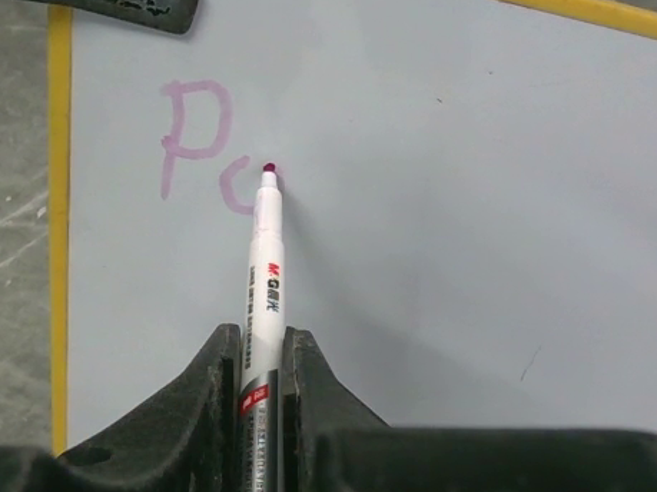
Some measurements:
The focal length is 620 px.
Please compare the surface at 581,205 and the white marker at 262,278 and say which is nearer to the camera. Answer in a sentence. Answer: Comparing the surface at 581,205 and the white marker at 262,278, the smaller distance from the camera belongs to the white marker at 262,278.
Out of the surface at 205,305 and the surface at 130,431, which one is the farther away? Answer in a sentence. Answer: From the camera's viewpoint, the farther of the surface at 205,305 and the surface at 130,431 is the surface at 205,305.
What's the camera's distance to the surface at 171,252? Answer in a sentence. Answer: Looking through the camera, the surface at 171,252 is about 20.8 cm away.
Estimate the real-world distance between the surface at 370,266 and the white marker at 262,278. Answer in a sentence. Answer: The actual distance between the surface at 370,266 and the white marker at 262,278 is close to 7.4 cm.
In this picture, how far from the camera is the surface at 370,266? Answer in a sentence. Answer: Relative to the camera, the surface at 370,266 sits at a depth of 22.1 cm.
